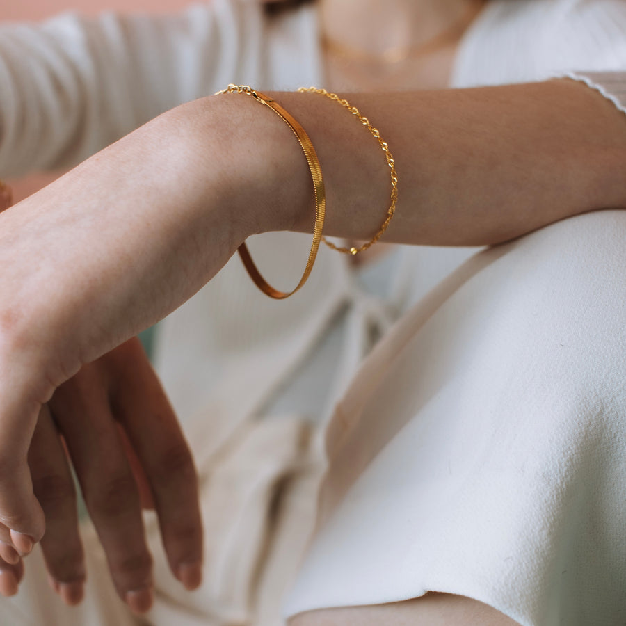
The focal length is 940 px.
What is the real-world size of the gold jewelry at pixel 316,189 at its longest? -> About 62 mm.
